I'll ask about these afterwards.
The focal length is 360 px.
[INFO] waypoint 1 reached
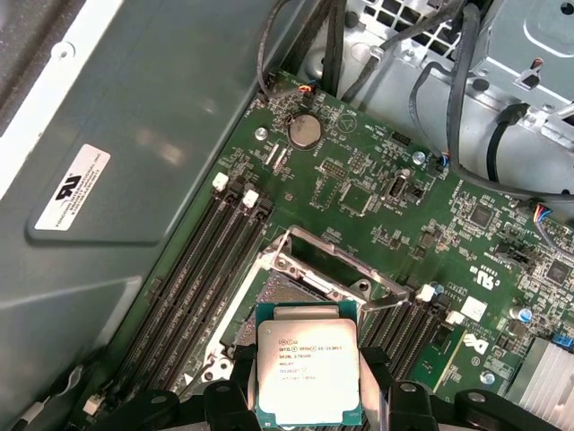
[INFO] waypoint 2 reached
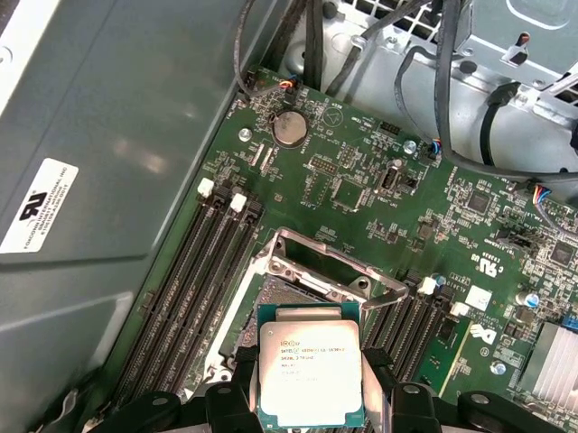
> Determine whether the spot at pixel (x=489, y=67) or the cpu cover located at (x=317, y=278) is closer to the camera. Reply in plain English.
Looking at the spot at pixel (x=489, y=67) and the cpu cover located at (x=317, y=278), the camera sits closer to the spot at pixel (x=489, y=67).
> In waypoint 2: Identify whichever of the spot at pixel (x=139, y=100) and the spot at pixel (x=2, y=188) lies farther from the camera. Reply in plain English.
Between the spot at pixel (x=139, y=100) and the spot at pixel (x=2, y=188), the one lying at greater depth is the spot at pixel (x=139, y=100).
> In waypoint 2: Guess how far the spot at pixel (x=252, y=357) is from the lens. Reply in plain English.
The spot at pixel (x=252, y=357) sits 13.5 centimetres from the camera.
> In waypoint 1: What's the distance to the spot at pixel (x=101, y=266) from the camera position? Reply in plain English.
The z-distance from the camera to the spot at pixel (x=101, y=266) is 16.3 centimetres.
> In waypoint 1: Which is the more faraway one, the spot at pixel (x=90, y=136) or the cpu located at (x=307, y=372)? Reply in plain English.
Of the spot at pixel (x=90, y=136) and the cpu located at (x=307, y=372), the one sitting further away is the cpu located at (x=307, y=372).
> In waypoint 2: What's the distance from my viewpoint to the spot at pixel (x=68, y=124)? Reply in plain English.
From where the picture was taken, the spot at pixel (x=68, y=124) is about 10.2 centimetres away.
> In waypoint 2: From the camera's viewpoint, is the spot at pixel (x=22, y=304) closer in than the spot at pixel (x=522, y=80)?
yes
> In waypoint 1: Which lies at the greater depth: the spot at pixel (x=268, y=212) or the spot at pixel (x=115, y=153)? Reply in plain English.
Between the spot at pixel (x=268, y=212) and the spot at pixel (x=115, y=153), the more distant from the lens is the spot at pixel (x=268, y=212).
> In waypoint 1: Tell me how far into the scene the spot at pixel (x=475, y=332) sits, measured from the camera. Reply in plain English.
The spot at pixel (x=475, y=332) is at a depth of 21.7 centimetres.
